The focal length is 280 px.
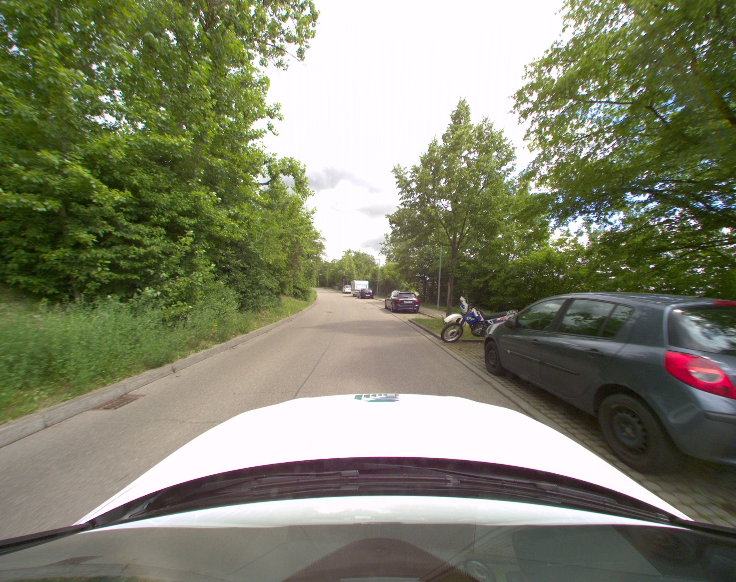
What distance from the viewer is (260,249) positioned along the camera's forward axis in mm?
10983

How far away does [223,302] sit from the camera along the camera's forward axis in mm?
8477

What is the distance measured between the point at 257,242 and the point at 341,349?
515 centimetres

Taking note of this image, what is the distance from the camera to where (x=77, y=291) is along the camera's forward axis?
5.61m

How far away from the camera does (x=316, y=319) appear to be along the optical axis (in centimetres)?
1428

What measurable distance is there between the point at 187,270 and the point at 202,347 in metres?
1.94

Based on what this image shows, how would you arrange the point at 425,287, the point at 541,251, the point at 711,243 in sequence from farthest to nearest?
1. the point at 425,287
2. the point at 541,251
3. the point at 711,243

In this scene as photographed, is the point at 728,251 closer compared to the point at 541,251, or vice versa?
the point at 728,251

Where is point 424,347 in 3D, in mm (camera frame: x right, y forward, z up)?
(1359, 7371, -1528)

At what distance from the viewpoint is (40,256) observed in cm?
493

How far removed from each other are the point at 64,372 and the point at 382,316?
13.0 m

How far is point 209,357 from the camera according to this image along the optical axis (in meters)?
6.29

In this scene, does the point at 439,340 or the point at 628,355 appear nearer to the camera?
the point at 628,355

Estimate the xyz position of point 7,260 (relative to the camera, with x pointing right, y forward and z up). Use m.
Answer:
(-6.71, 5.06, 0.53)

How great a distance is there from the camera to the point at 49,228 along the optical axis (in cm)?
499

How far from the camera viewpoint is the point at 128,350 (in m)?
4.29

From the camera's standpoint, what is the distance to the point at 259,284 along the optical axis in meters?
10.8

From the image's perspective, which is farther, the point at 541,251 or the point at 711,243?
the point at 541,251

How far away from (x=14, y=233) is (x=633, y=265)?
15247 mm

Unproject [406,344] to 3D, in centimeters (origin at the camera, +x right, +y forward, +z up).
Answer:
(94, 776, -152)

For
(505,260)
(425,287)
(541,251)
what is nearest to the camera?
(541,251)

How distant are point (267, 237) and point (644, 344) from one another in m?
10.2

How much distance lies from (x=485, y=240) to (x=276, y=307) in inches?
404
